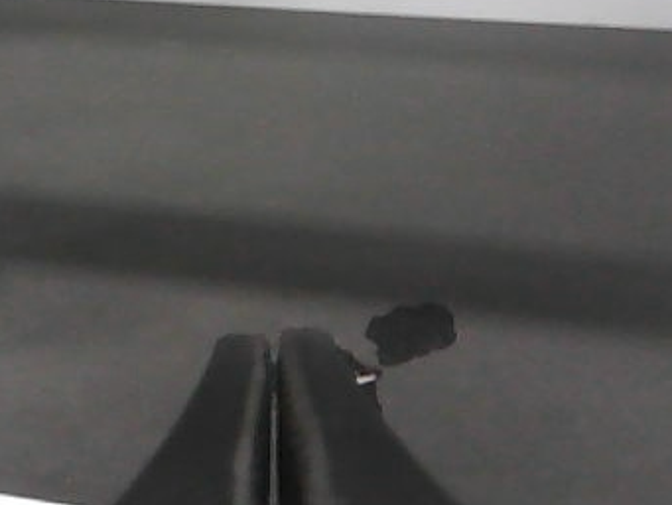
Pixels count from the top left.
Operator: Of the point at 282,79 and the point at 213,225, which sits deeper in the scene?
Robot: point at 282,79
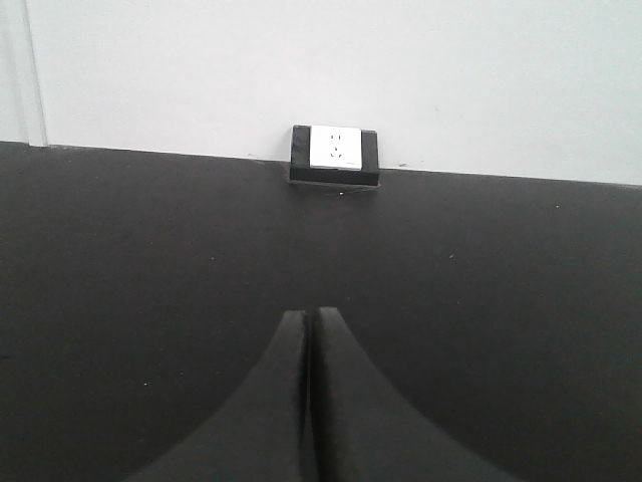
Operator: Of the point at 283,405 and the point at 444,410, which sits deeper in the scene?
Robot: point at 444,410
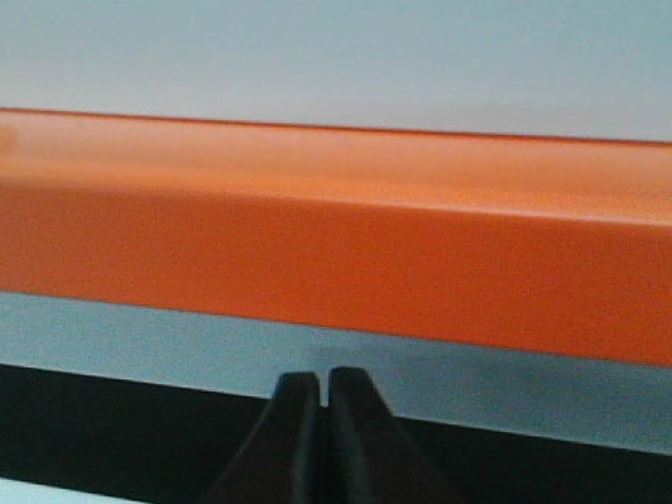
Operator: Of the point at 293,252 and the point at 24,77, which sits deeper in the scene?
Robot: point at 24,77
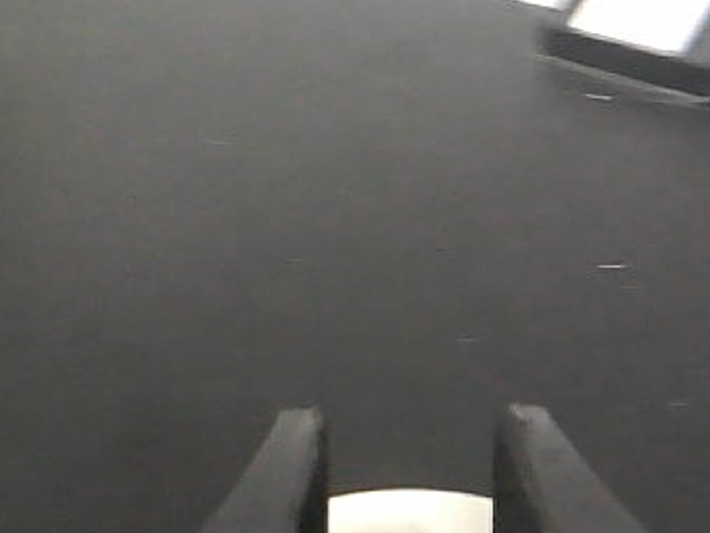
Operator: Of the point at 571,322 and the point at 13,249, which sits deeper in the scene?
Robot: point at 13,249
